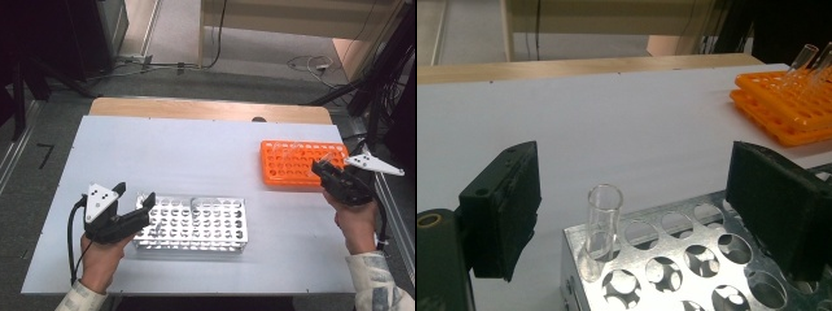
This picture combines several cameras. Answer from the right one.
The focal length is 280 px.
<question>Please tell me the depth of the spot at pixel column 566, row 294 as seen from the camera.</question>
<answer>6.8 inches</answer>
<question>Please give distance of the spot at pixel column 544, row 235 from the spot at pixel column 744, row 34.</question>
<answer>63.0 inches</answer>
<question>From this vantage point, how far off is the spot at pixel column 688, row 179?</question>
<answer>12.0 inches</answer>
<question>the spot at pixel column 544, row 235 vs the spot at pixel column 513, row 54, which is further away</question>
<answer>the spot at pixel column 513, row 54</answer>
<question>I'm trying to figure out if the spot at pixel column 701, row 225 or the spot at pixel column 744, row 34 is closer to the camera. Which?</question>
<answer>the spot at pixel column 701, row 225</answer>
